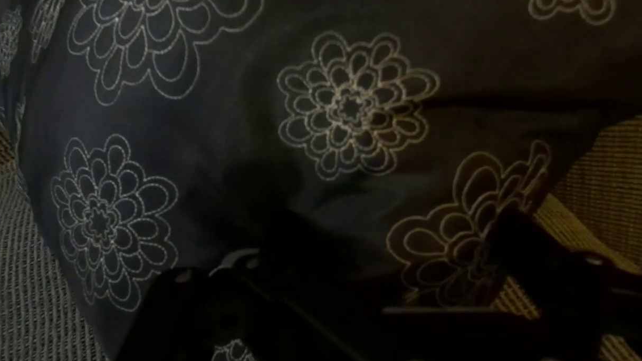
Query: i need the depth for the dark grey square pillow at [353, 104]
No need to be exact.
Result: Approx. 12 centimetres
Query: For this image, determine the depth of the spot at pixel [342, 81]. No need to be exact.
Result: Approx. 13 centimetres
Query: I'd like the distance from the camera to the spot at pixel [211, 178]. No need to be exact.
Result: Approx. 14 centimetres
